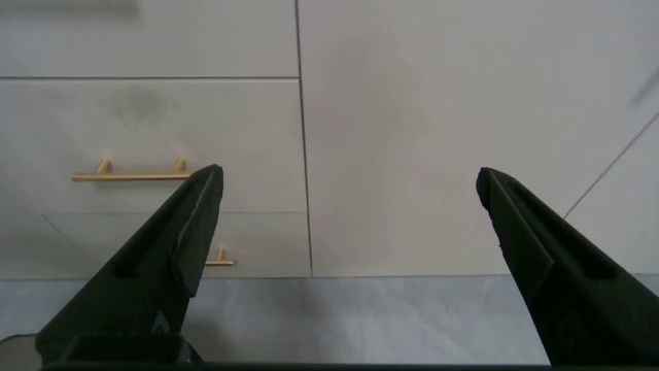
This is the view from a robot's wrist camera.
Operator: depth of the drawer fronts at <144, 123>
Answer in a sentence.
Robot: Its depth is about 40 cm.
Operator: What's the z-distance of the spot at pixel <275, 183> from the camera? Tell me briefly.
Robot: Close to 50 cm.
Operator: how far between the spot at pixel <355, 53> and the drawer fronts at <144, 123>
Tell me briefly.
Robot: Looks like 26 cm.
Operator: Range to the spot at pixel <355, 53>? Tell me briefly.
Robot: About 34 cm.
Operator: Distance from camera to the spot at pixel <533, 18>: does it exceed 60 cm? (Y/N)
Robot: N
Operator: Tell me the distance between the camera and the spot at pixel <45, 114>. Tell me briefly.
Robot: Roughly 39 cm from the viewpoint.
